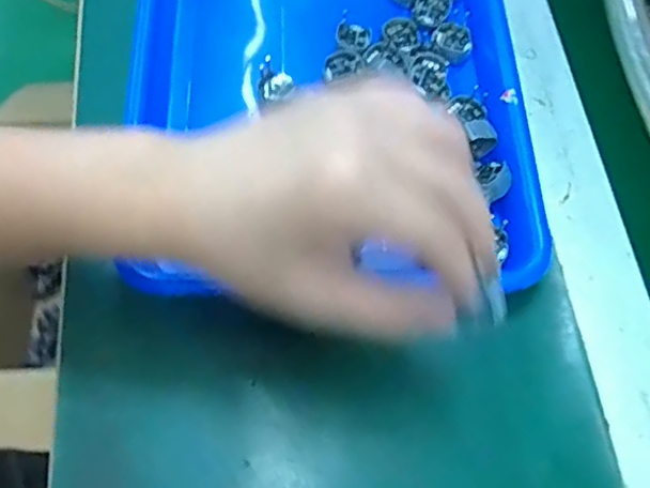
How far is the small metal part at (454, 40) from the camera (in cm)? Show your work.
Endpoints: (430, 41), (472, 42)
Physical size ≈ 2.9 cm
Apparent size = √((472 - 430)² + (42 - 41)²) = 42 px
Focal length ≈ 650 px
Depth = focal length · physical size / apparent size = 650 · 2.9 / 42 = 44.9 cm
